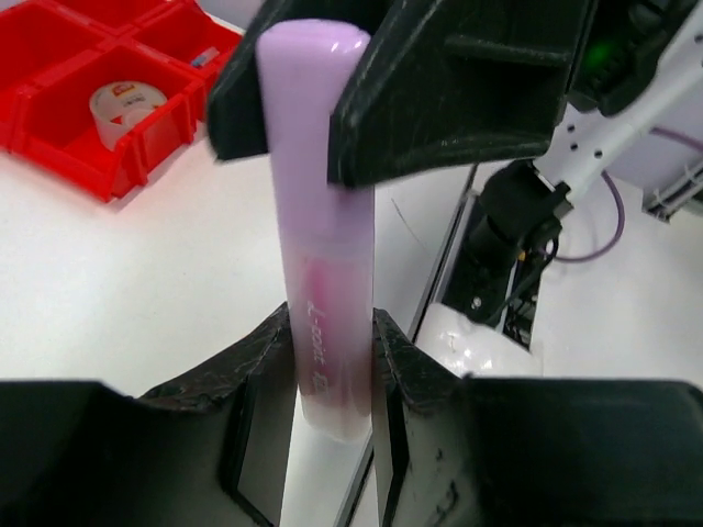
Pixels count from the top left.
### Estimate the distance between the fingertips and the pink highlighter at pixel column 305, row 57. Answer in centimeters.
Around 9.4 cm

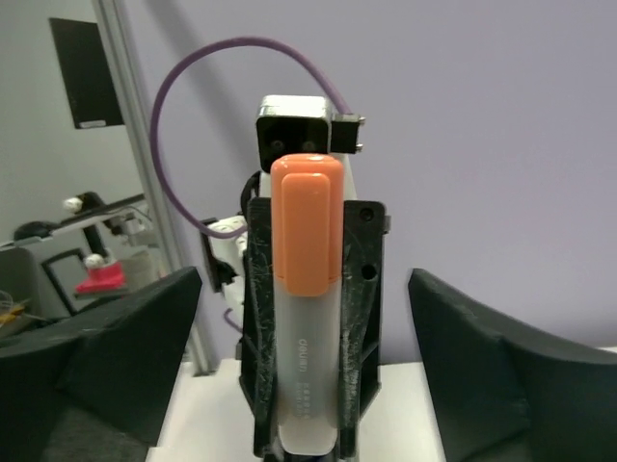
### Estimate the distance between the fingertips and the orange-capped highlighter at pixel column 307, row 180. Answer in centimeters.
Around 4.7 cm

